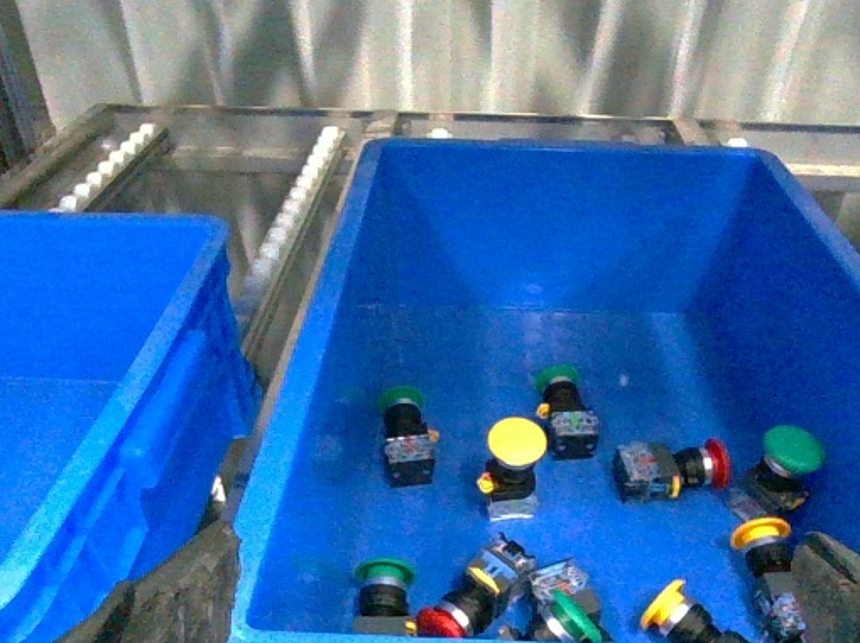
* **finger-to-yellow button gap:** 15.2 inches
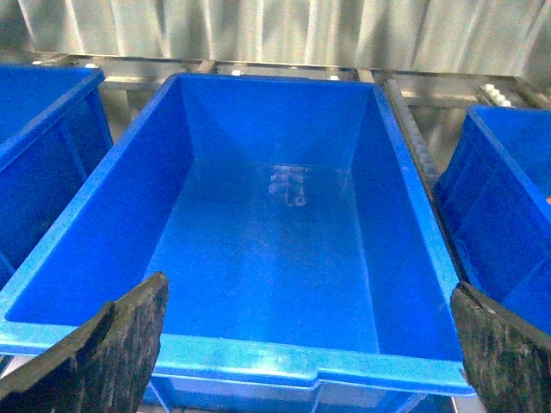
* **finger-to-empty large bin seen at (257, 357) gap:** 5.2 inches
